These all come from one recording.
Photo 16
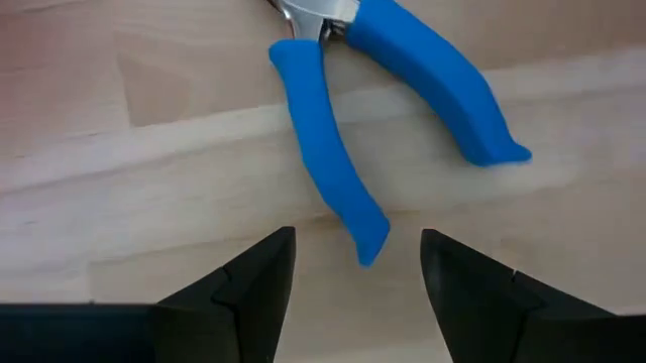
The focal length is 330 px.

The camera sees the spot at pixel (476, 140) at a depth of 10.1 centimetres.
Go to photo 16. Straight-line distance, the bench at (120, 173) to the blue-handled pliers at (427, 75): 10.9 centimetres.
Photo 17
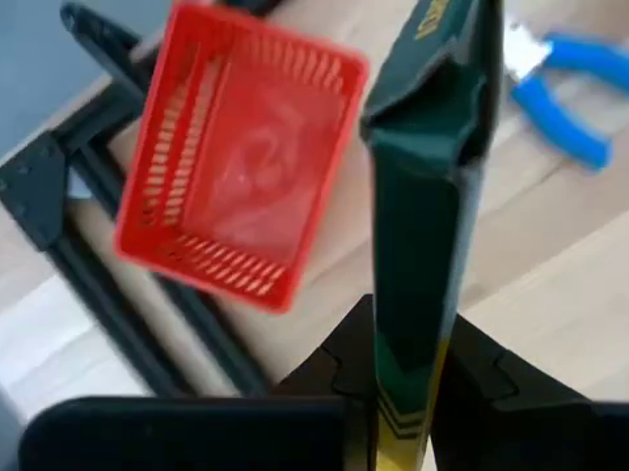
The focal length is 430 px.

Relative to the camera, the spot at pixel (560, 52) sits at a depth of 23.7 centimetres.
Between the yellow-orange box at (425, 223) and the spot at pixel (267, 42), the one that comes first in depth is the yellow-orange box at (425, 223).
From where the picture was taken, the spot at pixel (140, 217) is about 26.7 centimetres away.
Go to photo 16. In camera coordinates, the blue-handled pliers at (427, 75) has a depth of 9.9 centimetres.
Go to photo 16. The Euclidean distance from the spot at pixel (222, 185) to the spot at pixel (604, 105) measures 14.2 centimetres.
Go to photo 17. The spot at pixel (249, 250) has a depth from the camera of 30.2 centimetres.
